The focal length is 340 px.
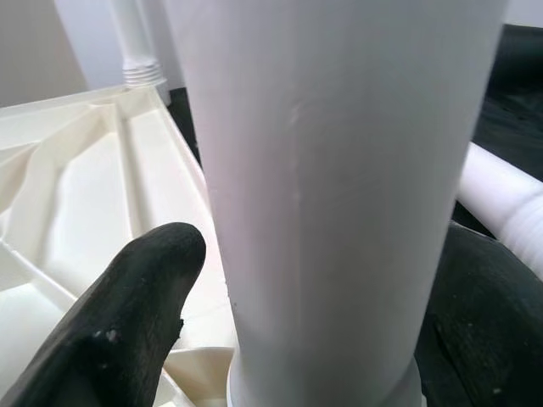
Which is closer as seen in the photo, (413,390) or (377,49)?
(377,49)

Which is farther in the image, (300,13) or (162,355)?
(162,355)

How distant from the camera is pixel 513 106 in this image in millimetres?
377

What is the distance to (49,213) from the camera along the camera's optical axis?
267mm

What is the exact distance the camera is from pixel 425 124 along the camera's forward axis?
4.5cm

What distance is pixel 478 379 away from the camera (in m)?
0.063

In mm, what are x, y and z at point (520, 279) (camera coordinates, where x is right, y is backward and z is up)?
(47, -64, -15)

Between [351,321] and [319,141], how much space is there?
0.102 ft

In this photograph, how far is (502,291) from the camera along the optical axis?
0.063m

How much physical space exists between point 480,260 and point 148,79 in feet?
1.690

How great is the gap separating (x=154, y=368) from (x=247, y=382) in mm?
23

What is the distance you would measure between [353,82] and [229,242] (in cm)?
3.2

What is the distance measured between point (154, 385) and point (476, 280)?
0.066 metres

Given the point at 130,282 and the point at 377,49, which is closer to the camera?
the point at 377,49

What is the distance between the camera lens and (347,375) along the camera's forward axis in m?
0.062

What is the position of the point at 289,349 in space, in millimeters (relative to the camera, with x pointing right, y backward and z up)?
(3, -62, -27)

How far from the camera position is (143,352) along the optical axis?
0.200 ft

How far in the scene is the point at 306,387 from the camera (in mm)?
65

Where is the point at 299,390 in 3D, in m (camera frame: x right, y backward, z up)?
(0.005, -0.066, -0.037)

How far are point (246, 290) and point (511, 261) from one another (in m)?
0.053

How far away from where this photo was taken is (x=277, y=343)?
0.205ft
